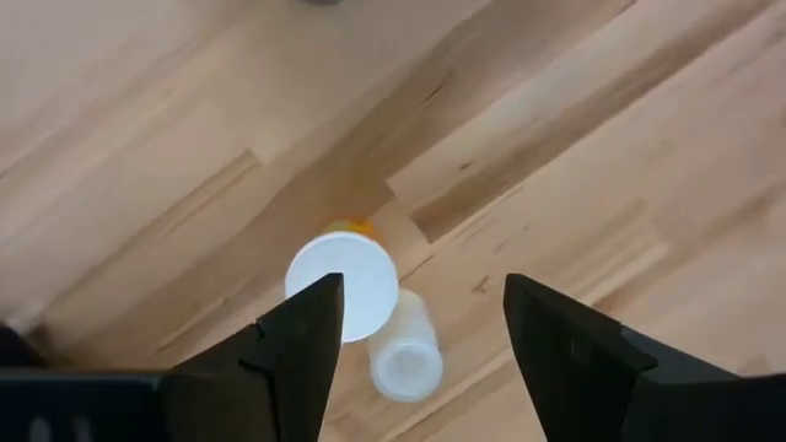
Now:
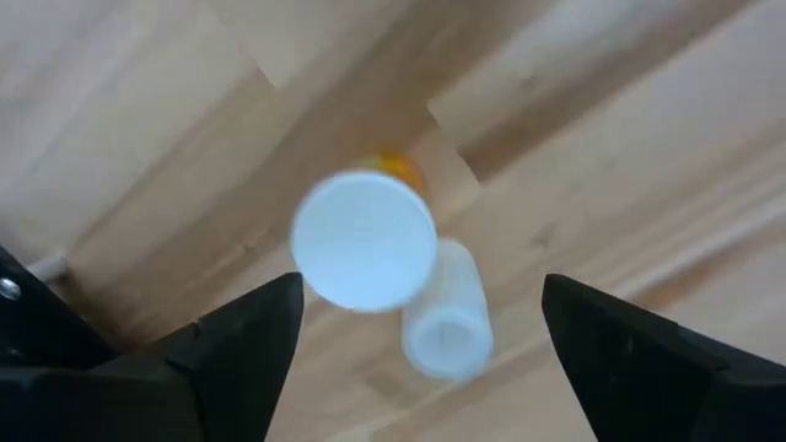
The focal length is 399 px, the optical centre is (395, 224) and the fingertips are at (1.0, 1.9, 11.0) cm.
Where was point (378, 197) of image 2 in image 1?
[355, 249]
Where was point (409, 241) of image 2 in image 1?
[378, 284]
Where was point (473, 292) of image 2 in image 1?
[427, 329]
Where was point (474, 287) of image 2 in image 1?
[427, 326]
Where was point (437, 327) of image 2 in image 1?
[398, 356]
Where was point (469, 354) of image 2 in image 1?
[426, 378]
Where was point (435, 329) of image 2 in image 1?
[396, 358]
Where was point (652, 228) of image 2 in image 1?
[563, 279]
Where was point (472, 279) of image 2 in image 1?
[425, 319]
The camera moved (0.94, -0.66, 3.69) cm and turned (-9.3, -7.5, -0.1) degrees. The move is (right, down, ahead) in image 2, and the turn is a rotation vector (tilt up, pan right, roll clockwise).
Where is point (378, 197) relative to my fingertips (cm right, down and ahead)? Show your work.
In image 1: (355, 249)
Lens distortion: small
Without the rotation = (355, 249) rotated by (9.3, 7.5, 0.1) degrees = (407, 184)
Disparity in x = 407 - 378 = 29 px
Pixels from centre = 407 - 395 = 12 px
Depth = (focal length · move right - pixels from centre · move ahead) / disparity = (399 · 0.94 - 12 · 3.69) / 29 = (375.06 - 44.28) / 29 = 330.78 / 29 = 11.4 cm
Right of the camera = (x - centre x) · depth / focal length = (378 - 395) · 11.4 / 399 = -0.5 cm
Down from the camera = (y - centre y) · depth / focal length = (197 - 224) · 11.4 / 399 = -0.8 cm
Offset = (right, down, depth) - fingertips = (-0.5, -0.8, 11.4) - (1.0, 1.9, 11.0) = (-1.5, -2.7, 0.4) cm
Between the fingers? no
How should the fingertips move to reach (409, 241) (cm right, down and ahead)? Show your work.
In image 1: (378, 284)
Lens distortion: small
Without the rotation = (378, 284) rotated by (9.3, 7.5, 0.1) degrees = (430, 219)
Disparity in y = 219 - 241 = -22 px
Pixels from centre = 219 - 224 = -5 px
Depth = (focal length · move down - pixels from centre · move ahead) / disparity = (399 · (-0.66) - (-5) · 3.69) / (-22) = (-263.34 - (-18.45)) / (-22) = -244.89 / (-22) = 11.1 cm
Right of the camera = (x - centre x) · depth / focal length = (409 - 395) · 11.1 / 399 = 0.4 cm
Down from the camera = (y - centre y) · depth / focal length = (241 - 224) · 11.1 / 399 = 0.5 cm
Offset = (right, down, depth) - fingertips = (0.4, 0.5, 11.1) - (1.0, 1.9, 11.0) = (-0.6, -1.4, 0.1) cm
Between the fingers? maybe
